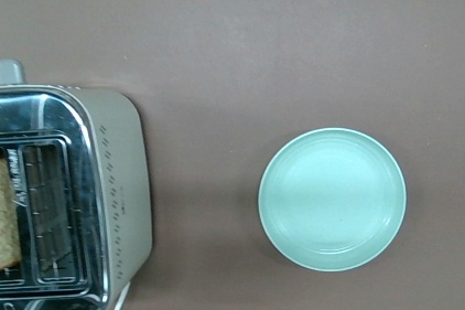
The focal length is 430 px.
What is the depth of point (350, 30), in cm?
56.1
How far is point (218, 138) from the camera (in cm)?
58.6
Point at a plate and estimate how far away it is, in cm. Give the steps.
Pixel: (332, 188)
Endpoints: (259, 199), (406, 199)
Span in pixels = 406 - 259 = 147 px
Physical span: about 19.9 cm
Depth = focal length * physical span / span in pixels = 430 * 19.9 / 147 = 58.2 cm
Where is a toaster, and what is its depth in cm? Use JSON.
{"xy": [69, 143], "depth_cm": 40.5}
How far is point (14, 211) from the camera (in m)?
0.437
